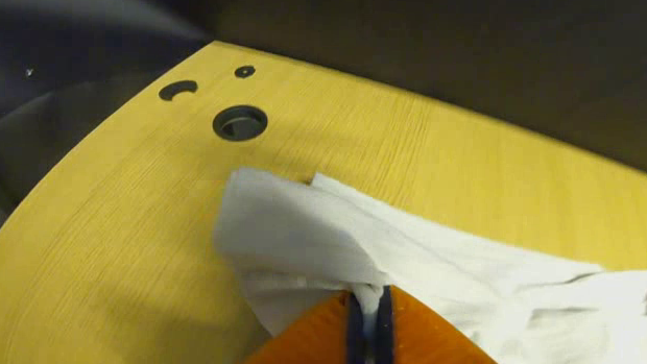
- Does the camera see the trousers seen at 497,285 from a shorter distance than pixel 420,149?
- yes
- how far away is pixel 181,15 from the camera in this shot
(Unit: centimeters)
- Approximately 35.1 cm.
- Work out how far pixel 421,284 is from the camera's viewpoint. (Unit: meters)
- About 0.193 m.
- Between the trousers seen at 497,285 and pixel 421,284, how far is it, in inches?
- Estimated: 2.3 in.
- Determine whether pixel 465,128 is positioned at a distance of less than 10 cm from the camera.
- no
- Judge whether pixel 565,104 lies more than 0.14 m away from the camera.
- yes
